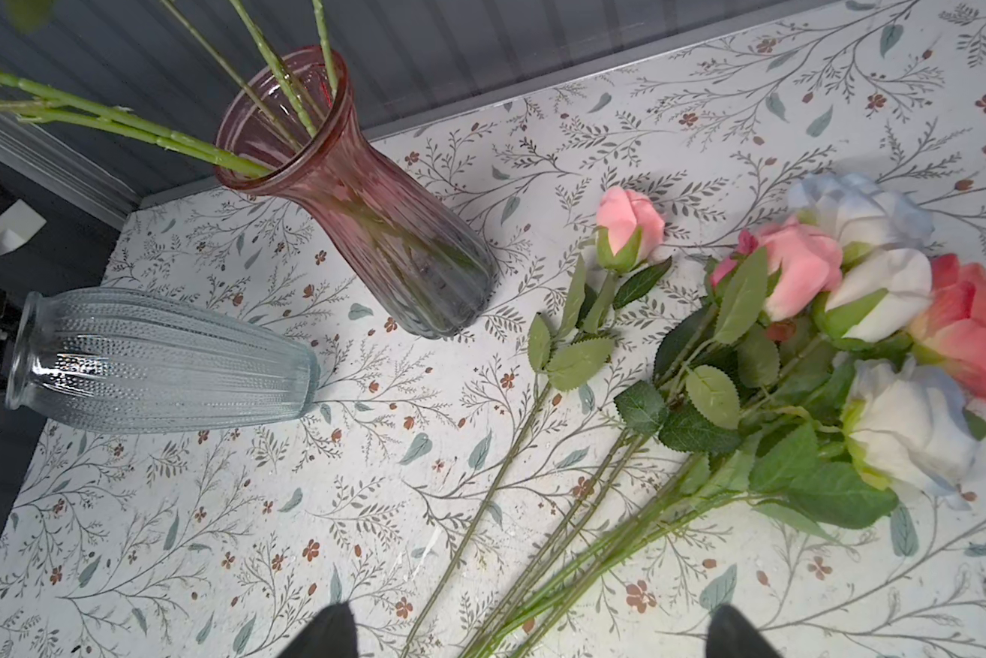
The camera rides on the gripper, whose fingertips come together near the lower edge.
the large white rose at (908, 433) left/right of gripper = right
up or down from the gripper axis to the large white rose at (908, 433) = down
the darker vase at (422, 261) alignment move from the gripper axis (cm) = left by 7.6, down by 3.0
